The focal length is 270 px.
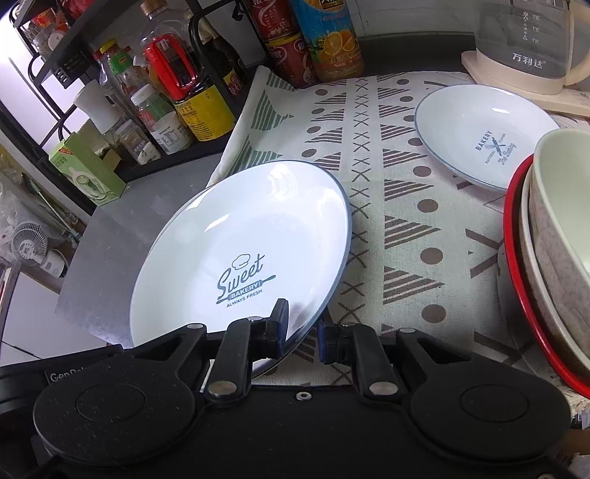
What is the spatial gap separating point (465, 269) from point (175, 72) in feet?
1.263

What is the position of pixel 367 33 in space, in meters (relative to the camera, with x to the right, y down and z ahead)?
(0.111, -0.360, 0.365)

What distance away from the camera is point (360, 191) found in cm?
24.8

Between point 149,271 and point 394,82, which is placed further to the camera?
point 394,82

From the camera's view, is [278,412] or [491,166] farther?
[491,166]

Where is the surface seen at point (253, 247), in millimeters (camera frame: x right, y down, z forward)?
(-37, 4, 208)

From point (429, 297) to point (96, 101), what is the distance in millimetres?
551

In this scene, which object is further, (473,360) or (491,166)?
(491,166)

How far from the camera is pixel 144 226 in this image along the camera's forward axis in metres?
0.357

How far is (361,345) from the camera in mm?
80

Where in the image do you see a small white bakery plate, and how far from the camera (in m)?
[483,136], 0.232 m

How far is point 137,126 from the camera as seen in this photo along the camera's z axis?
384 millimetres

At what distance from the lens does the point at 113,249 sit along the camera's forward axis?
1.190ft

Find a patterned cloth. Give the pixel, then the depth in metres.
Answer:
[398, 206], 0.227 metres

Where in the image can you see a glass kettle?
(527, 41)

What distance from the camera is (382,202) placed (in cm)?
23.4

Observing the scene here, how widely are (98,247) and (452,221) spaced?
0.518 m

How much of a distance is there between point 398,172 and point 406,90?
16.1 cm

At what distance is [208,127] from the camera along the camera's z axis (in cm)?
33.8

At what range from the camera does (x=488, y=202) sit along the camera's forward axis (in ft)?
0.652
